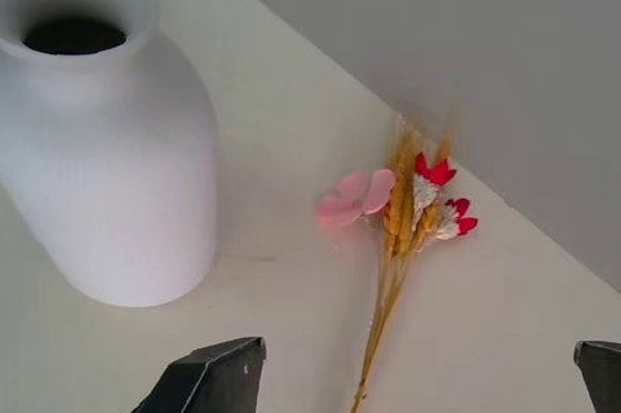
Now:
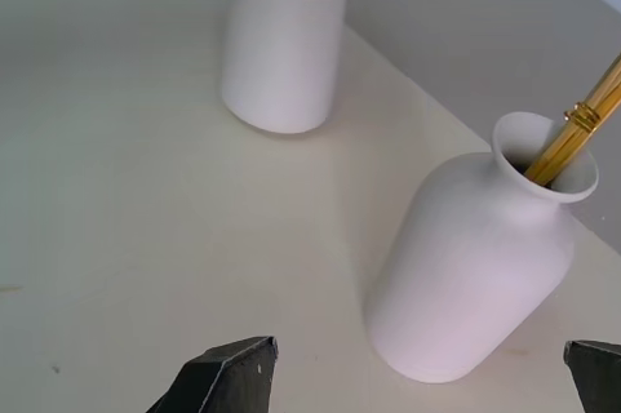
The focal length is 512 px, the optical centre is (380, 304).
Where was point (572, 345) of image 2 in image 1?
on the gripper
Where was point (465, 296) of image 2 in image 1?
[76, 208]
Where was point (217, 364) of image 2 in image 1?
on the gripper
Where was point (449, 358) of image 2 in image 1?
[138, 279]
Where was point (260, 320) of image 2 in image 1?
out of view
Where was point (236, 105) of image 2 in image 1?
out of view
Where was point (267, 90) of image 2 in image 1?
out of view
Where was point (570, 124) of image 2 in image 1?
out of view
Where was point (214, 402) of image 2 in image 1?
on the gripper
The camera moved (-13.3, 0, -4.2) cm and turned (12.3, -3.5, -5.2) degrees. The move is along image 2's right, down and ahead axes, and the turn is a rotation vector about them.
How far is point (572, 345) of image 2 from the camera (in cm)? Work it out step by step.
Same point in image 1: it moves with the camera, so can't triangulate
Estimated depth ≈ 10.5 cm
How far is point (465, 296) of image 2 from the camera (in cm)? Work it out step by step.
Same point in image 1: (76, 208)
Lens distortion: small
With the camera's turn undone = (76, 208) rotated by (-12.3, 3.5, 5.2) degrees = (127, 296)
Disparity in x = 127 - 465 = -338 px
Pixels from centre = 127 - 380 = -253 px
Depth = (focal length * move right - pixels from centre * move ahead) / disparity = (512 * (-13.3) - (-253) * (-4.2)) / (-338) = (-6809.6 - 1062.6) / (-338) = -7872.2 / (-338) = 23.3 cm
